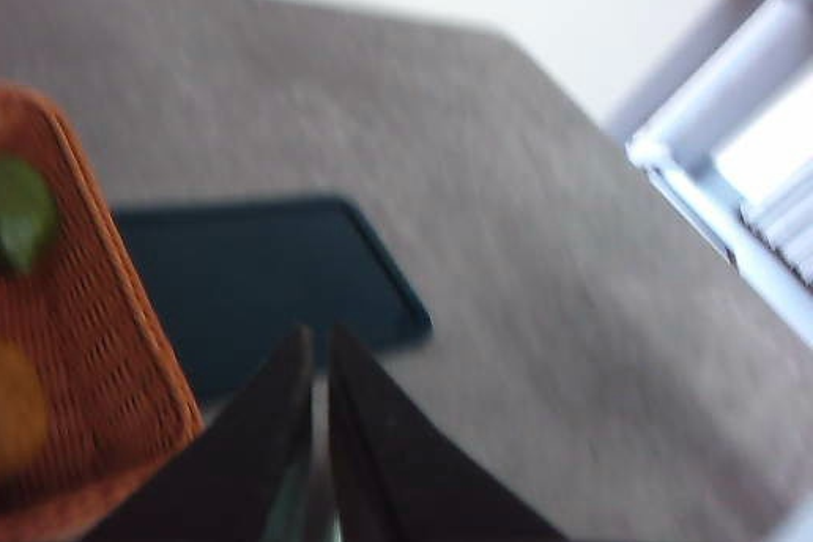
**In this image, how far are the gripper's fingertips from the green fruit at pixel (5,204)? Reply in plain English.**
It measures 0.340 m.

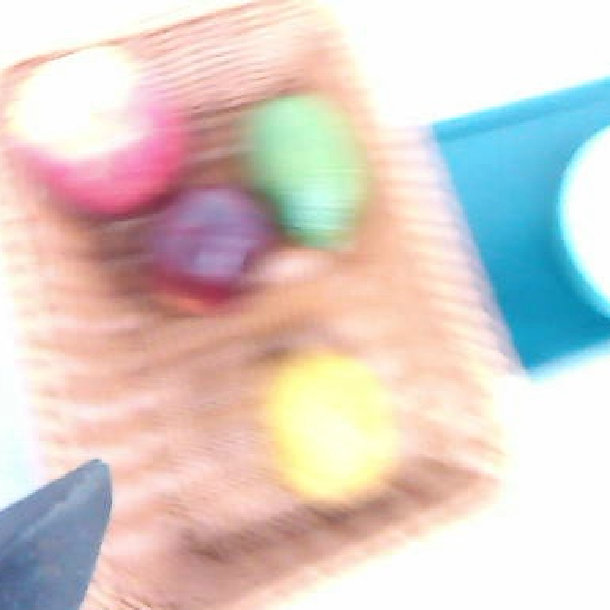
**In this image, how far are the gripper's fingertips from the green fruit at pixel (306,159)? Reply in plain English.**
It measures 0.247 m.

